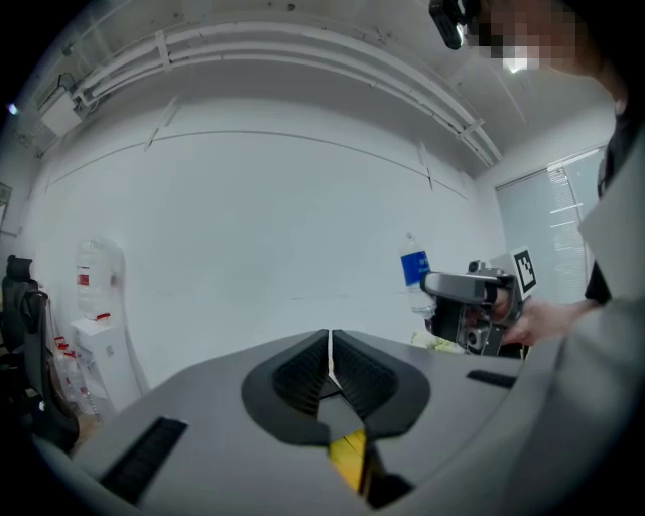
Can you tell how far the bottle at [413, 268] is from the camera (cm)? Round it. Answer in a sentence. From the lens, the bottle at [413, 268] is about 16 centimeters away.
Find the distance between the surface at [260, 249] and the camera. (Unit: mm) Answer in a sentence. Seen from the camera, the surface at [260, 249] lies at a depth of 778 millimeters.
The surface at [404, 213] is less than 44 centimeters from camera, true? no
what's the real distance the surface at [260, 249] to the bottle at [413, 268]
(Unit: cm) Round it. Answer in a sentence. The distance separating the surface at [260, 249] and the bottle at [413, 268] is roughly 76 centimeters.
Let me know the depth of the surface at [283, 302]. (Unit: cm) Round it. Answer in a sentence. Along the camera's viewing axis, the surface at [283, 302] is 78 centimeters out.
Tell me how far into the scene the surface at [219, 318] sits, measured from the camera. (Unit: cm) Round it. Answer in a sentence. The depth of the surface at [219, 318] is 68 centimeters.
